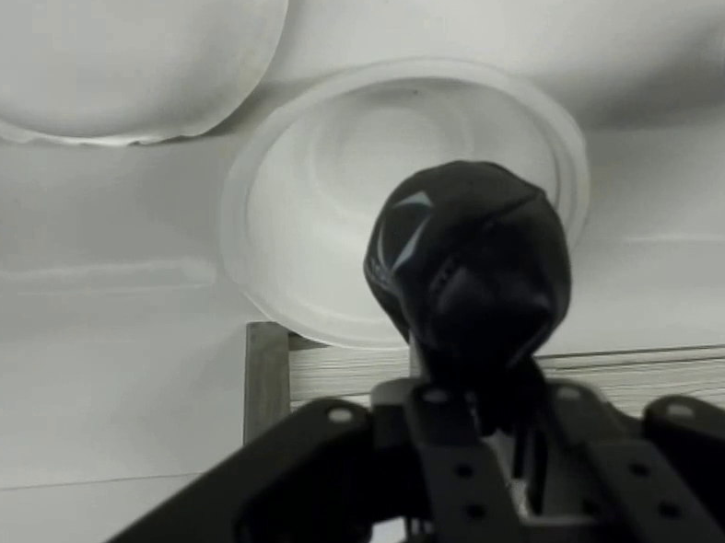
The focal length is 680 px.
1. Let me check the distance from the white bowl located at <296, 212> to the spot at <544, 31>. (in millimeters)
approx. 131 millimeters
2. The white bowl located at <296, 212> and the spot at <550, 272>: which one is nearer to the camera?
the spot at <550, 272>
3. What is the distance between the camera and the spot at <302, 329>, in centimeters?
approx. 32.9 centimeters
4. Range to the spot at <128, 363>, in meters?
approx. 0.398 meters
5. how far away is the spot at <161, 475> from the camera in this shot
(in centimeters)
approx. 48.7 centimeters
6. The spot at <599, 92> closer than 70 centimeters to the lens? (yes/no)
yes
